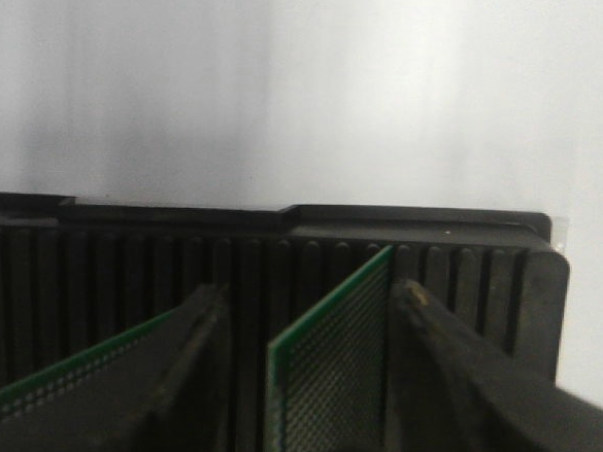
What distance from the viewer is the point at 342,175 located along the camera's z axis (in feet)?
0.626

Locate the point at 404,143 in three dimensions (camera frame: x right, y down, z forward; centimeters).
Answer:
(3.9, -3.1, 18.8)

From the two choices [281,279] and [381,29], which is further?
[381,29]

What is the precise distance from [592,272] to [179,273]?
14.7 centimetres

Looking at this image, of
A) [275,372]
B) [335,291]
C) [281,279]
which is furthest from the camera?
[281,279]

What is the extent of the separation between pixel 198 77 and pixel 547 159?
133 millimetres

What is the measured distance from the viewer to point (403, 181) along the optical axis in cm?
18.9

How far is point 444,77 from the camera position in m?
0.184

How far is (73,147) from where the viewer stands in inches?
7.83

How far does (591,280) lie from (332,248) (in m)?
0.101

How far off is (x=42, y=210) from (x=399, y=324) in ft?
0.472

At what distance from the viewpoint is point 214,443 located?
11.4 centimetres

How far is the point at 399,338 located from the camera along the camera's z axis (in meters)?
0.120

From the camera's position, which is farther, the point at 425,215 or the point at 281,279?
the point at 425,215

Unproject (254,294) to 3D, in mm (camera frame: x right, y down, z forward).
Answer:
(-15, 22, 162)

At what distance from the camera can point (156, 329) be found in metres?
0.101

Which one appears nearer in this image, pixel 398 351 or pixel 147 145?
pixel 398 351

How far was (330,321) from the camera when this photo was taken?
117mm

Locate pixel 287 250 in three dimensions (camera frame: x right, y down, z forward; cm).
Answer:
(-0.5, 0.8, 15.8)

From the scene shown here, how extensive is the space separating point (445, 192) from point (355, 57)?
0.199 ft

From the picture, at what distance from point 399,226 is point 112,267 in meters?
0.097

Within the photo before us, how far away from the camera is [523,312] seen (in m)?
0.154

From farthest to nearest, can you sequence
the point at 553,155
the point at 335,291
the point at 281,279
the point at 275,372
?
the point at 553,155 → the point at 281,279 → the point at 335,291 → the point at 275,372
